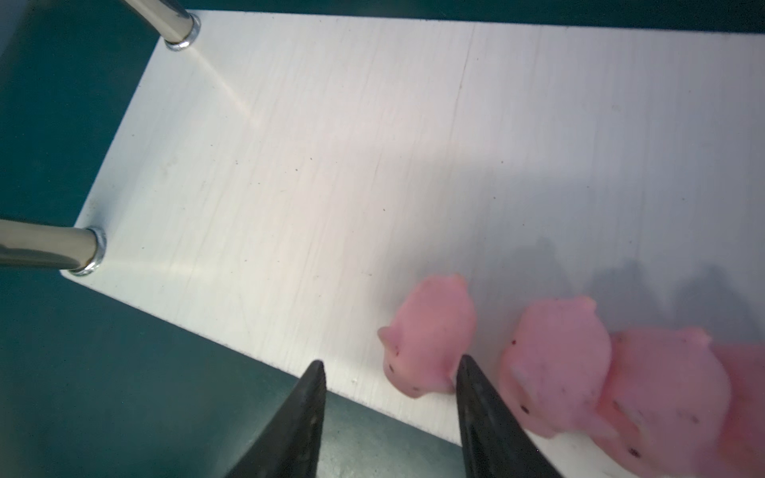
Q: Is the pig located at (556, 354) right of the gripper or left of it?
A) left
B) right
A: B
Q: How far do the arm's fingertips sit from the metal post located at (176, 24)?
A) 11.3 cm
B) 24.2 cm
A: B
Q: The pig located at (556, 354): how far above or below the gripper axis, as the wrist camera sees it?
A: 0.9 cm up
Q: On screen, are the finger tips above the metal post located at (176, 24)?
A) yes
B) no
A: B
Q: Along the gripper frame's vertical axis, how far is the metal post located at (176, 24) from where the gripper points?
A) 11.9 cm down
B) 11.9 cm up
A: B
